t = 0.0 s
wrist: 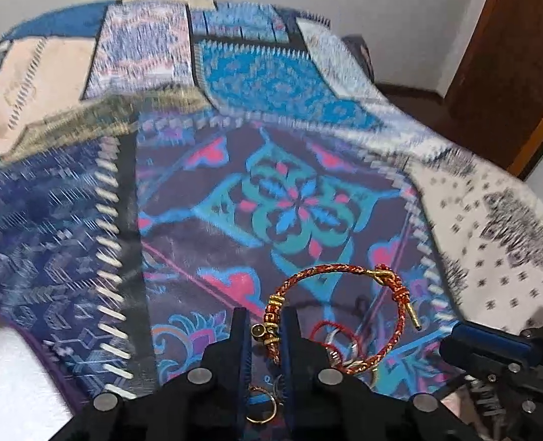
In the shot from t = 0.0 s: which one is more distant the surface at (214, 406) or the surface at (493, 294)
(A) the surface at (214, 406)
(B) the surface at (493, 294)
(B) the surface at (493, 294)
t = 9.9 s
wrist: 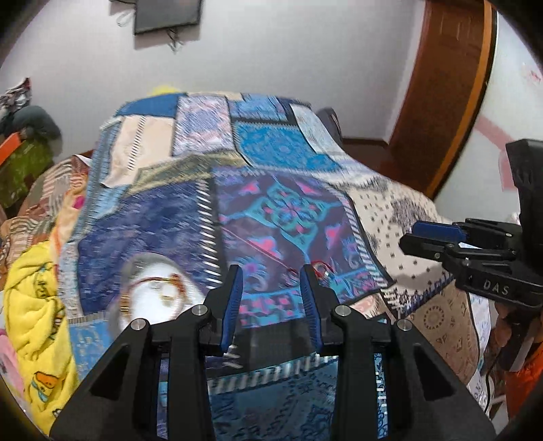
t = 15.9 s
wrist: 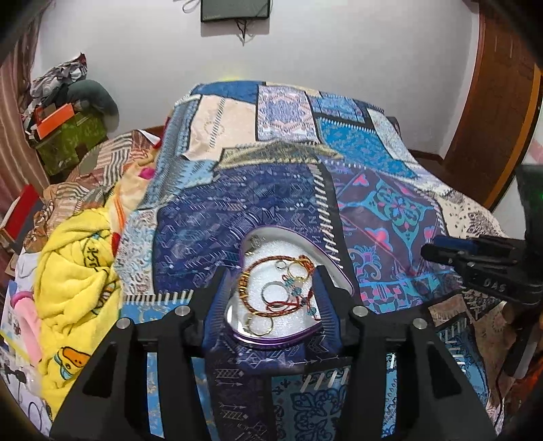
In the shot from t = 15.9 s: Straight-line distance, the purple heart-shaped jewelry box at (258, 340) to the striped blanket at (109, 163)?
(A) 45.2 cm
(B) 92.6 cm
(B) 92.6 cm
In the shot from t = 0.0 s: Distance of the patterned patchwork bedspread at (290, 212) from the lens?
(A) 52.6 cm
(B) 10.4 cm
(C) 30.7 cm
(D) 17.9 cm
(D) 17.9 cm
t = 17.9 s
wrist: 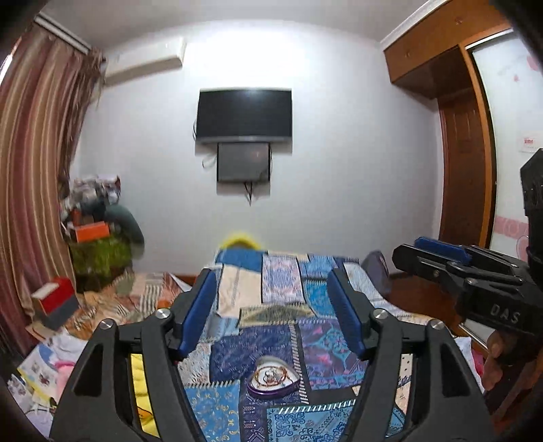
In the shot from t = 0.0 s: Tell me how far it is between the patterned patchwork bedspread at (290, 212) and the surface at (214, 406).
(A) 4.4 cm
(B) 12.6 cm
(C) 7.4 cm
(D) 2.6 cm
(B) 12.6 cm
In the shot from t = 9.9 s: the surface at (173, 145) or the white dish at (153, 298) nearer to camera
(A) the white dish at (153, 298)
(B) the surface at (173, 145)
(A) the white dish at (153, 298)
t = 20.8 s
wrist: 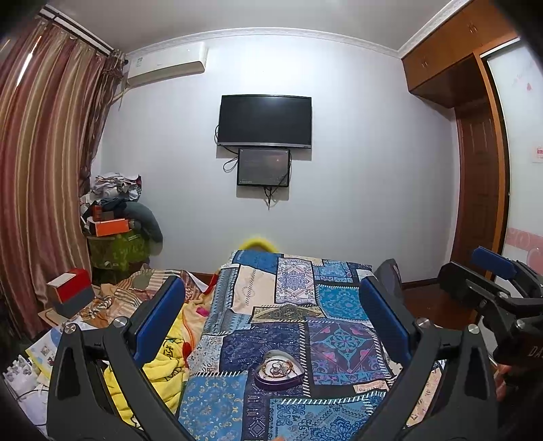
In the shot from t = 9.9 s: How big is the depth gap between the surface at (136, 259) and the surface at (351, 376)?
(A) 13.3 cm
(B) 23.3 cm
(A) 13.3 cm
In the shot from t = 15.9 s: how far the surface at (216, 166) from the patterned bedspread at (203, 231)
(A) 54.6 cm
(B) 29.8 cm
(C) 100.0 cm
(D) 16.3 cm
(D) 16.3 cm
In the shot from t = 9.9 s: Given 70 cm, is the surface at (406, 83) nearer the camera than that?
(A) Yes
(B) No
(B) No
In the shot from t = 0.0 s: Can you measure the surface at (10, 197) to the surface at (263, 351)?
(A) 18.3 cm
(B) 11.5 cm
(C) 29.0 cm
(A) 18.3 cm
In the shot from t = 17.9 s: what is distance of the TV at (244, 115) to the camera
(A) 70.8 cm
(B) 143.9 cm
(B) 143.9 cm
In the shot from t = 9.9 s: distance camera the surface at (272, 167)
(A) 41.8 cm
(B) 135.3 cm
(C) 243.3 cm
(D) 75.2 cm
(A) 41.8 cm
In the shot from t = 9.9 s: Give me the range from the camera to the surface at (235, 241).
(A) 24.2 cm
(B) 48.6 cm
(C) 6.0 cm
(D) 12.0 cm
(A) 24.2 cm
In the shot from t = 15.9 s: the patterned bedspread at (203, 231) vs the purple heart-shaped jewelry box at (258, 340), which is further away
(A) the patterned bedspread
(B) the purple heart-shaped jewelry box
(A) the patterned bedspread
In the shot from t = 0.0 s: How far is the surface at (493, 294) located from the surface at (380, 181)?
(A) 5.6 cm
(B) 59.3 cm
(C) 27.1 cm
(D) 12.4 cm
(D) 12.4 cm
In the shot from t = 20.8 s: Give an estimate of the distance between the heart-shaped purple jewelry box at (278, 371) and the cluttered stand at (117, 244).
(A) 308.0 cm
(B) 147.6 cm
(B) 147.6 cm
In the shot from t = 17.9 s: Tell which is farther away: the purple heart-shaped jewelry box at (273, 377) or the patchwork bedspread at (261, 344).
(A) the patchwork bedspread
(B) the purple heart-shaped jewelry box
(A) the patchwork bedspread
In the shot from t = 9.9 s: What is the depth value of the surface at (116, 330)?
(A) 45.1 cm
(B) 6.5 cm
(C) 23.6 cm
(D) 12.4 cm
(D) 12.4 cm
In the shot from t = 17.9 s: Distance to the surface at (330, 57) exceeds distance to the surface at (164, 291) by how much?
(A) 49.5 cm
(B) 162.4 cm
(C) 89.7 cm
(A) 49.5 cm
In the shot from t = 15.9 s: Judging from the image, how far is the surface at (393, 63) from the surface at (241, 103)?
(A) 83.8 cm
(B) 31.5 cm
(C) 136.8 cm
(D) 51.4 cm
(C) 136.8 cm
